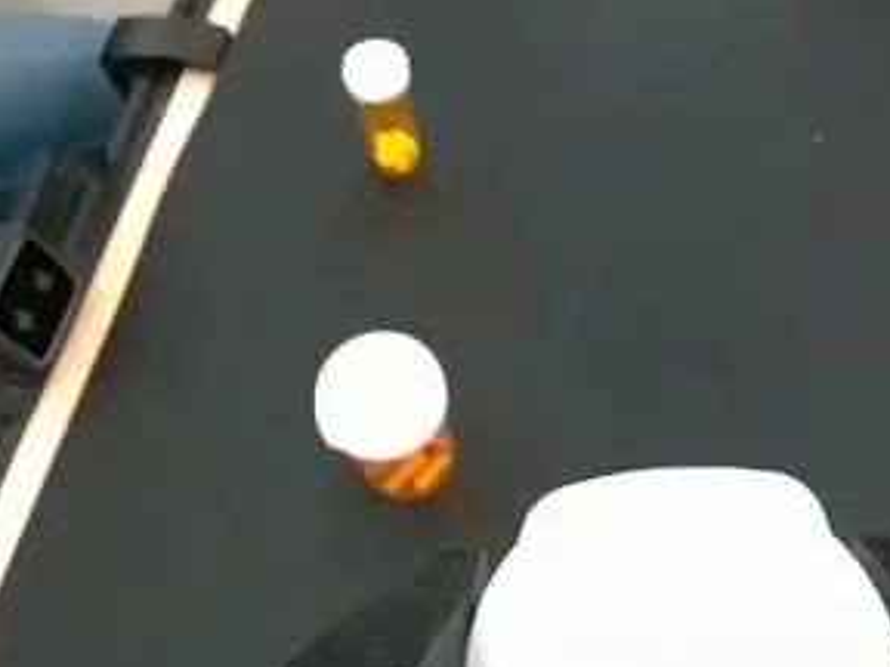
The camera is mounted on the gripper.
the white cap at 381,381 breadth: 4.5cm
